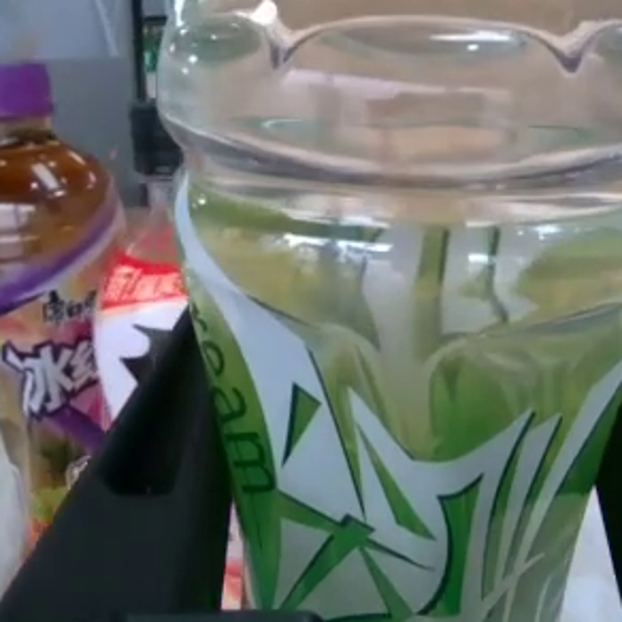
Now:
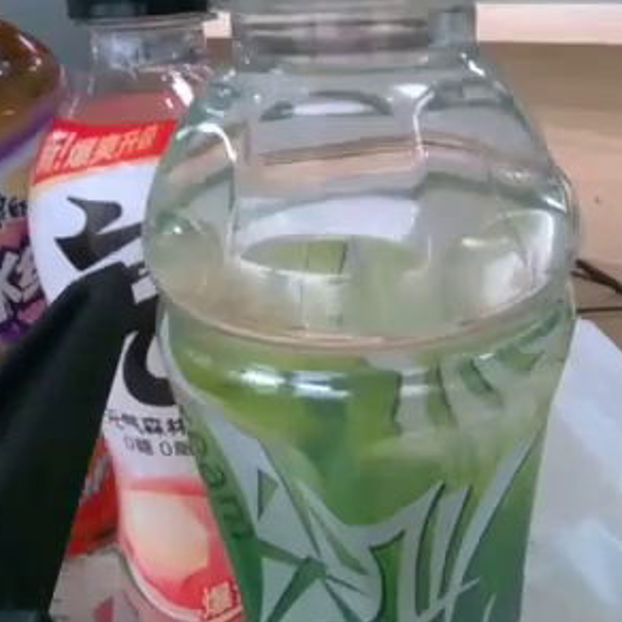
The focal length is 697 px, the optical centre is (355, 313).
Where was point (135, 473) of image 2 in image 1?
hidden
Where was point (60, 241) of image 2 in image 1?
[125, 360]
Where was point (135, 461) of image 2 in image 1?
hidden
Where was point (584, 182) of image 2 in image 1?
hidden
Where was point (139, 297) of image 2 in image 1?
hidden
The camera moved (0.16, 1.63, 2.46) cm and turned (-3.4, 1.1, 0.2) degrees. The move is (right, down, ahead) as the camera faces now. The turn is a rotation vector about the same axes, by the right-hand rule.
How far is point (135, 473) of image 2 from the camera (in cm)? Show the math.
Match in image 1: hidden, so can't triangulate
Estimated depth: about 17.2 cm
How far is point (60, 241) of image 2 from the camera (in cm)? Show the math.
Match in image 1: (125, 360)
Lens distortion: small
Without the rotation = (125, 360) rotated by (3.4, -1.1, -0.2) degrees = (111, 320)
Parallax in y = 320 - 241 = 79 px
Pixels from centre = 320 - 313 = 7 px
Depth = (focal length * move down - pixels from centre * move ahead) / parallax = (697 * 1.63 - 7 * 2.46) / 79 = (1136.11 - 17.22) / 79 = 1118.89 / 79 = 14.2 cm
